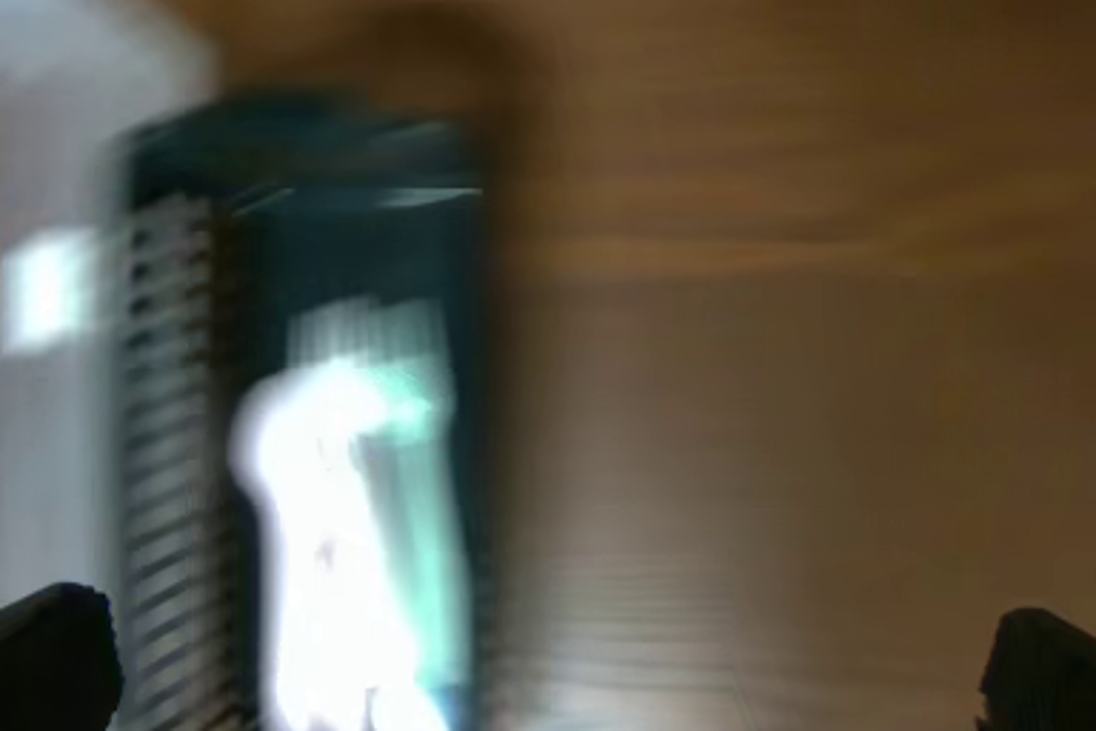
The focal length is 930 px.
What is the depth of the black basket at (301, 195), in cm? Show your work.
Real size ~ 13.7 cm
Opposite edges: (121, 468), (480, 468)
Size in pixels = 480 - 121 = 359 px
Distance from the camera = focal length * real size / size in pixels = 930 * 13.7 / 359 = 35.5 cm
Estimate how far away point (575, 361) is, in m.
0.383
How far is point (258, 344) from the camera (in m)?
0.393
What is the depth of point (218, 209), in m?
0.369
